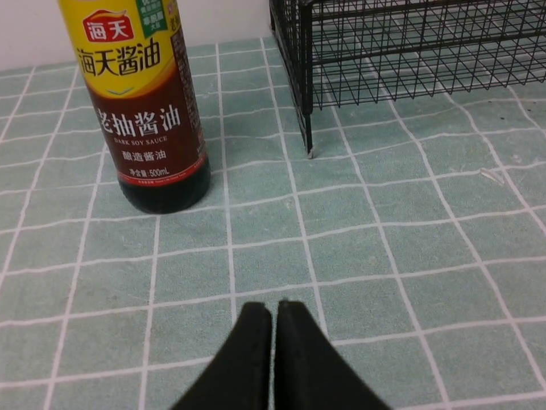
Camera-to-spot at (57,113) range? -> 0.449 meters.
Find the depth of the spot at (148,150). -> 0.294 meters.
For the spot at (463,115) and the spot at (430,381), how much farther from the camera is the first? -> 0.168 meters.
